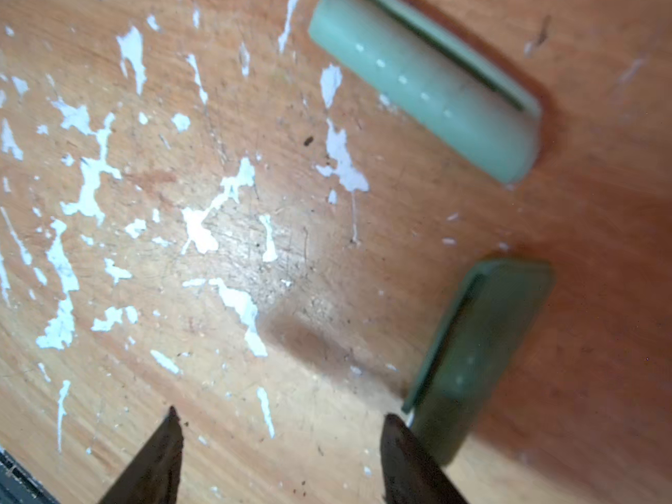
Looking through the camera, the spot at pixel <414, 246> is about 10.0 cm away.
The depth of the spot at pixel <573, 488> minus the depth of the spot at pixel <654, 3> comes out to 3.0 cm.
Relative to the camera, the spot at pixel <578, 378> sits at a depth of 9.9 cm.
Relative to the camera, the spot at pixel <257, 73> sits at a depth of 9.8 cm.
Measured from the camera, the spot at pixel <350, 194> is 10.1 cm away.
